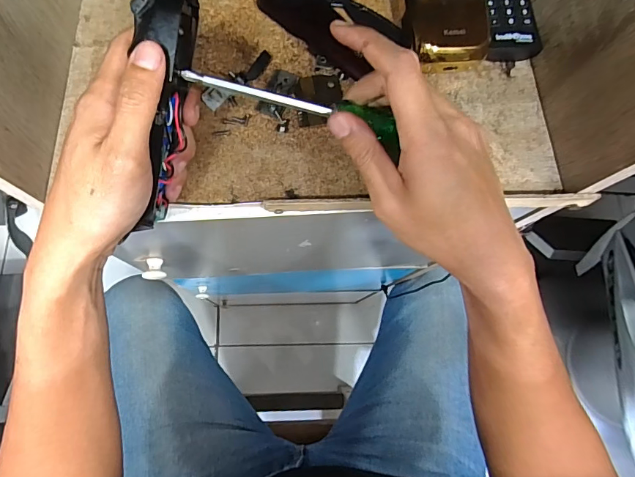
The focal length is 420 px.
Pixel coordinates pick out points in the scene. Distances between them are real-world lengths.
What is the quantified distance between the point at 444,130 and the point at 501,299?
0.362ft

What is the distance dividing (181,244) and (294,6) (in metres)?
0.43

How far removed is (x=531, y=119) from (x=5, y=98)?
372 millimetres

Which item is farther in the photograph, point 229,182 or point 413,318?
point 413,318

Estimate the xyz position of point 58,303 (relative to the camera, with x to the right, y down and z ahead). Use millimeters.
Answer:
(-156, 38, 244)

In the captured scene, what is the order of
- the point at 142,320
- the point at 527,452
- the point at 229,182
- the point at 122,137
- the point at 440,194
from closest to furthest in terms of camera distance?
1. the point at 122,137
2. the point at 440,194
3. the point at 229,182
4. the point at 527,452
5. the point at 142,320

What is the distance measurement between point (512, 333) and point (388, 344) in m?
0.37

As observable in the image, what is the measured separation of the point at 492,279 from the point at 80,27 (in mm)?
365

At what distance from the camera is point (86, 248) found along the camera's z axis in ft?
0.76

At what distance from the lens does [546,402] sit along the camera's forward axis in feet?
1.03

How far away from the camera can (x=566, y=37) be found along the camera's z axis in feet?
0.99

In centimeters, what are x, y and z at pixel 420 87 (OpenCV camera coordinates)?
(5.5, -8.2, 22.2)

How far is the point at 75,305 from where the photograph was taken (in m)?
0.26

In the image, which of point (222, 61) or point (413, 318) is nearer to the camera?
point (222, 61)

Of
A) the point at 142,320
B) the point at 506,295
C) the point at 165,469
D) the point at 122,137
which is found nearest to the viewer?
the point at 122,137

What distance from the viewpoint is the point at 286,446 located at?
0.56 meters

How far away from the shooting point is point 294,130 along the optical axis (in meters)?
0.32

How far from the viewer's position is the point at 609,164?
276mm

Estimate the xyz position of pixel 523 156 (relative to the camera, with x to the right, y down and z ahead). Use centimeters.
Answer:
(15.5, -6.4, 32.3)

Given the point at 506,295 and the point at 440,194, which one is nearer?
the point at 440,194

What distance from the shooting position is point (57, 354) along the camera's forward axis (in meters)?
0.26

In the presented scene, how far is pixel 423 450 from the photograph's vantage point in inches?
21.21

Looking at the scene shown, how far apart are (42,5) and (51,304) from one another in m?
0.21
